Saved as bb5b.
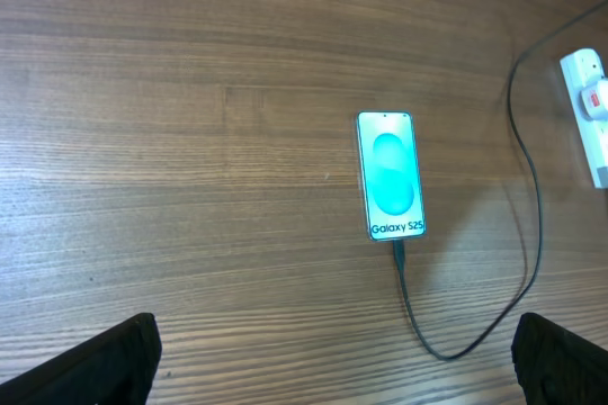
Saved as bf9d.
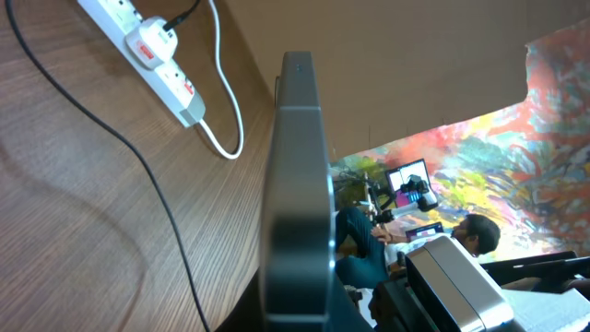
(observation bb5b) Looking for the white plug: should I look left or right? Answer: right
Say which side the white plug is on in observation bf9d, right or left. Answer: left
